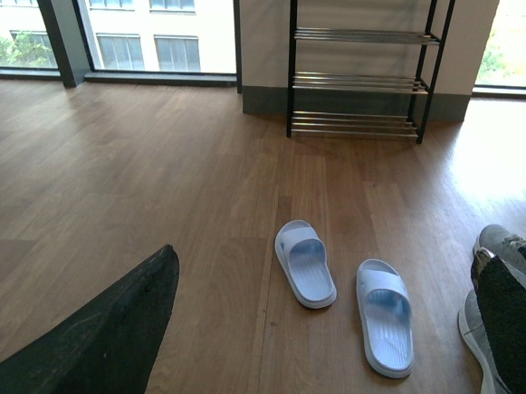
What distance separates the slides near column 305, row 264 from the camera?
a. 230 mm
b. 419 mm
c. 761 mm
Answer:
c. 761 mm
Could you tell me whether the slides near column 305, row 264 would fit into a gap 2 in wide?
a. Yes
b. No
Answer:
b. No
